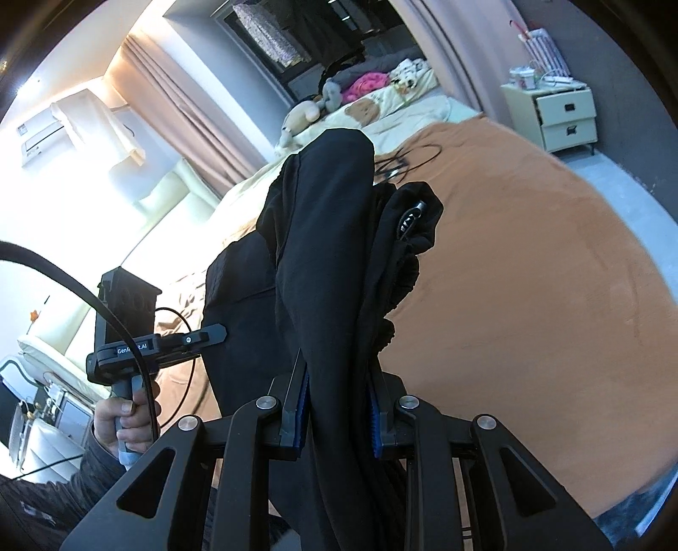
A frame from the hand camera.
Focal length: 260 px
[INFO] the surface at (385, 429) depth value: 69 mm
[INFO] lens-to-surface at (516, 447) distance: 52 mm
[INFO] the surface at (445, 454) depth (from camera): 55 mm
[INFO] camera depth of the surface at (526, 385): 205 mm
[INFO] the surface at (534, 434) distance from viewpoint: 164 mm
